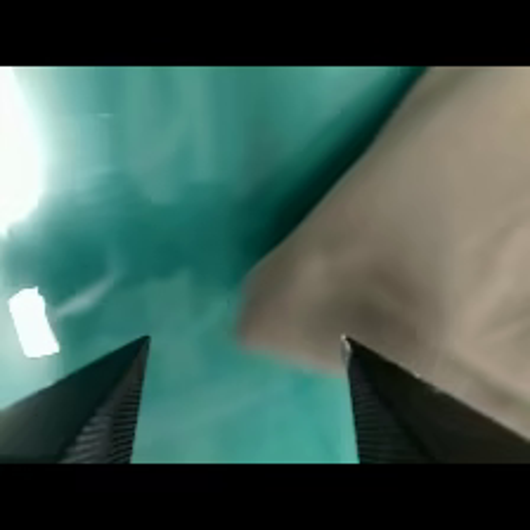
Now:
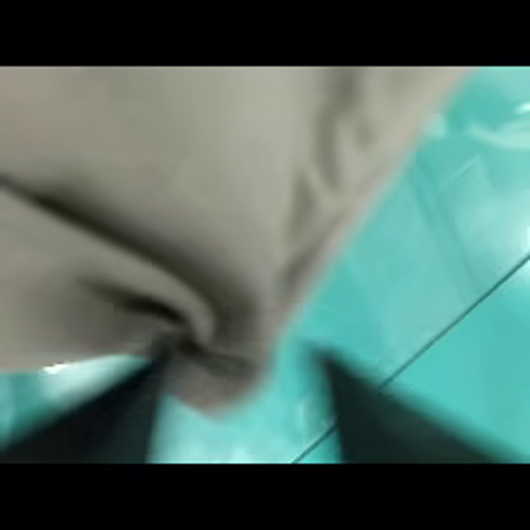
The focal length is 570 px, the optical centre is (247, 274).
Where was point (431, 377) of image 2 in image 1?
out of view
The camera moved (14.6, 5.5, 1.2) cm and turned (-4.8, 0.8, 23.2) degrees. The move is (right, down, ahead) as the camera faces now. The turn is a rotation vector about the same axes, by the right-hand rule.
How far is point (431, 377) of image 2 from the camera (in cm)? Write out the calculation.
Match in image 1: out of view, so can't triangulate
Depth ≈ 36.7 cm
